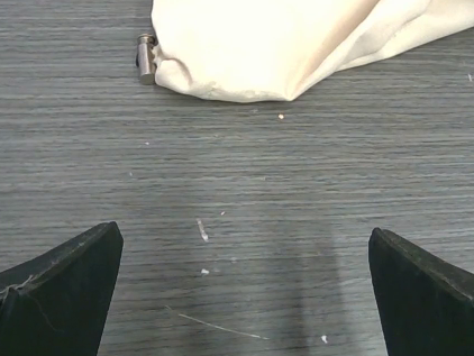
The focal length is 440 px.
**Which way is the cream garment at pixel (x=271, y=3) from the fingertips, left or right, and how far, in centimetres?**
Should be 1.1 centimetres right.

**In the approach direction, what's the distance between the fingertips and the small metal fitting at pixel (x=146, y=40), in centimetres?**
10.4 centimetres from the fingertips.

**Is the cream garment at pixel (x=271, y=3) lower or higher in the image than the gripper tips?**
In the image, the cream garment at pixel (x=271, y=3) appears higher than the gripper tips.

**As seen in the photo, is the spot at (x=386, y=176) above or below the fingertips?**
In the photo, the spot at (x=386, y=176) is above the fingertips.

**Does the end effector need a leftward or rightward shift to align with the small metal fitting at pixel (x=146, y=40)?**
Left for the small metal fitting at pixel (x=146, y=40).

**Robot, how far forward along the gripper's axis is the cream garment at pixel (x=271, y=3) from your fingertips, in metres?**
0.115 metres in the pointing direction.

